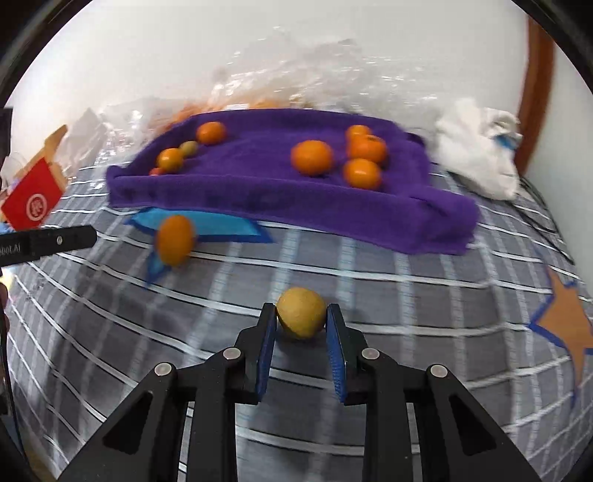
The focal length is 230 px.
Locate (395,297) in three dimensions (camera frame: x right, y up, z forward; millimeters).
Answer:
(63, -30, 141)

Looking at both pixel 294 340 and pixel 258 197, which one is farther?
pixel 258 197

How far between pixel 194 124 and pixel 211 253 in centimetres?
27.9

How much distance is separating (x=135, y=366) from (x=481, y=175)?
0.375 m

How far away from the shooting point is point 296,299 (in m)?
0.110

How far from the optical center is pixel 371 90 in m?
0.318

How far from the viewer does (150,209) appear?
0.206 meters

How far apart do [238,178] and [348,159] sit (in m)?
0.141

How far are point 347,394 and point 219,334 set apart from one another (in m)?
0.090

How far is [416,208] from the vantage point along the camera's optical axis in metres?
0.149

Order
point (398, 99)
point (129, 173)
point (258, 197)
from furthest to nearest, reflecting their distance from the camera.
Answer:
point (398, 99)
point (129, 173)
point (258, 197)

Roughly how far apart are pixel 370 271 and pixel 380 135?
21.6 centimetres

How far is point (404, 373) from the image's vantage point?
69mm

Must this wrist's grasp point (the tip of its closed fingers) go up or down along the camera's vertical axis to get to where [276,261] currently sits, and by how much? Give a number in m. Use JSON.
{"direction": "up", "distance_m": 0.030}

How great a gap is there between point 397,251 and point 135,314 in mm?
203

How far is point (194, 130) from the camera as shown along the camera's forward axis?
12.15 inches

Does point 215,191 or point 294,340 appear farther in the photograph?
point 215,191

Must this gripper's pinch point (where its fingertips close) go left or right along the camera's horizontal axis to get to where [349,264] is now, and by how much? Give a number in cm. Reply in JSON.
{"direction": "right", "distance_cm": 3.3}

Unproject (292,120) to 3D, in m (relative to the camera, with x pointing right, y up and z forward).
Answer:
(-0.012, 0.196, 0.299)

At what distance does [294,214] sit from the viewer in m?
0.178

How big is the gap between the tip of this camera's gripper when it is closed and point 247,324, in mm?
34

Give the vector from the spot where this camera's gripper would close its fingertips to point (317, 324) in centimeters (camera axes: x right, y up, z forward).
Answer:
(0.7, 0.1, -2.1)

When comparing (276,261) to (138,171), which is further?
(138,171)

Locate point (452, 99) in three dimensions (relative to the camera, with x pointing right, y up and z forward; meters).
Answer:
(0.324, 0.328, 0.324)

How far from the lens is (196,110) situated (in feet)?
1.234

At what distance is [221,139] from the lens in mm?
289

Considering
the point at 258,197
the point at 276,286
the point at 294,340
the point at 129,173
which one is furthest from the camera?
the point at 129,173
